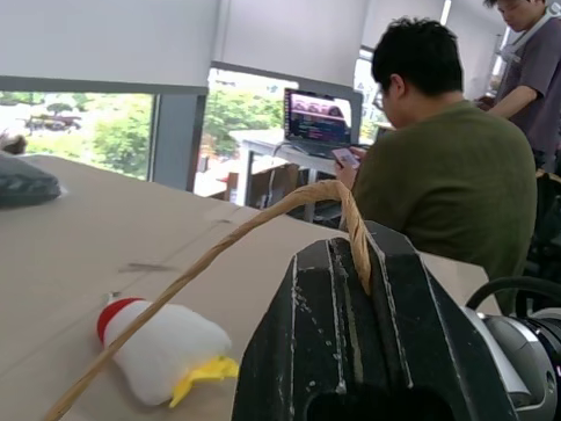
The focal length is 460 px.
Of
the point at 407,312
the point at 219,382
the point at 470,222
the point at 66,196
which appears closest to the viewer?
the point at 407,312

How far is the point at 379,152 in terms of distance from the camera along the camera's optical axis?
1.005 meters

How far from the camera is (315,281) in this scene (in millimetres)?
71

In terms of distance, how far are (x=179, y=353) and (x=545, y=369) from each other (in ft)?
0.708

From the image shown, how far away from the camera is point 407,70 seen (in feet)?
3.314

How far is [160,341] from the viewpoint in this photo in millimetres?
309

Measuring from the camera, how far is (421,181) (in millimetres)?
937

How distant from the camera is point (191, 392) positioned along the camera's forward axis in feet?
1.050

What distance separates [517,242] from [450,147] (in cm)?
25.7

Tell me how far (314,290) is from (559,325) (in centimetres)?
21.6

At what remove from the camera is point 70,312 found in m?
0.397

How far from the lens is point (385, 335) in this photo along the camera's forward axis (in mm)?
61

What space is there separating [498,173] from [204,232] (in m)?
0.635

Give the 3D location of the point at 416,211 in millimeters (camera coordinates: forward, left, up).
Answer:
(957, -285, -2)

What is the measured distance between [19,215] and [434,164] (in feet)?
2.410

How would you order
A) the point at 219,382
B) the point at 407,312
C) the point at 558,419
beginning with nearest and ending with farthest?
1. the point at 407,312
2. the point at 558,419
3. the point at 219,382

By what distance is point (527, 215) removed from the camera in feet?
3.173

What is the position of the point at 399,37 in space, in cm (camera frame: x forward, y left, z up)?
(102.1, -26.4, 38.6)

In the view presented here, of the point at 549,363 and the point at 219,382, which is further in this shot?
the point at 219,382

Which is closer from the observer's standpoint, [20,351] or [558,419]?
[558,419]

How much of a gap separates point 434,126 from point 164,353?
80.7 cm

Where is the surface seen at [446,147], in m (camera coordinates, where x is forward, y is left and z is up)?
(0.927, -0.338, 0.128)

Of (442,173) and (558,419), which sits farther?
(442,173)
